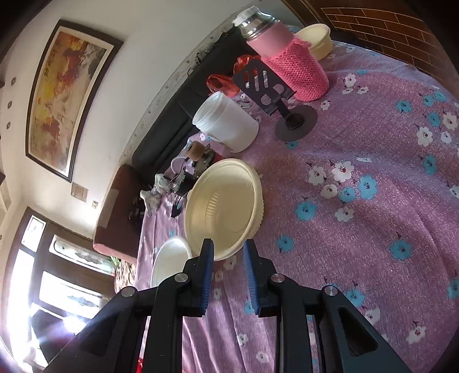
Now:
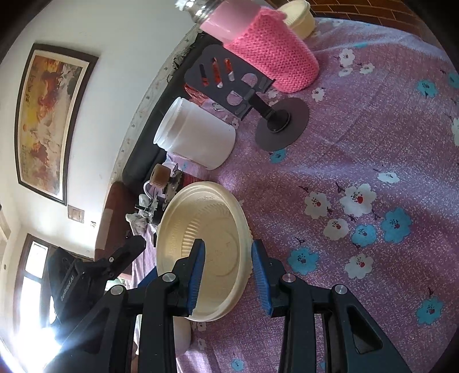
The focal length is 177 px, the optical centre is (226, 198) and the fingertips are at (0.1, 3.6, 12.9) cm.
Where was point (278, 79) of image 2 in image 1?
[297, 90]
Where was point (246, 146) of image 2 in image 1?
[267, 137]
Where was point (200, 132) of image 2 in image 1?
[234, 121]
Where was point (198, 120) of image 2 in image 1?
[233, 111]
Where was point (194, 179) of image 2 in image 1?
[222, 157]
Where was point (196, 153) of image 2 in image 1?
[227, 137]
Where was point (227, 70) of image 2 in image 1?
[264, 79]
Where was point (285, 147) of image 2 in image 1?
[297, 139]
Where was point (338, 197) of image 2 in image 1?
[330, 169]
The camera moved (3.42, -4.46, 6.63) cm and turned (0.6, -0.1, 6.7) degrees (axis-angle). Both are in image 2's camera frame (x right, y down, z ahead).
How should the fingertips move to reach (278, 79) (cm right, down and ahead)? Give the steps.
Same point in image 1: (297, 90)
Lens distortion: too large to triangulate
Estimated depth ≈ 17.4 cm
Right of the camera ≈ 6.3 cm
Down from the camera ≈ -14.6 cm
From the fingertips = (right, down, depth) - fingertips = (6.3, -14.6, 17.4) - (0.1, 3.6, 12.9) = (6.2, -18.2, 4.5) cm
Between the fingers? no
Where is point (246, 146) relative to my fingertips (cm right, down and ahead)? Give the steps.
Same point in image 1: (267, 137)
Lens distortion: too large to triangulate
Estimated depth ≈ 23.9 cm
Right of the camera ≈ 2.8 cm
Down from the camera ≈ -7.2 cm
From the fingertips = (right, down, depth) - fingertips = (2.8, -7.2, 23.9) - (0.1, 3.6, 12.9) = (2.7, -10.8, 11.0) cm
Between the fingers? no
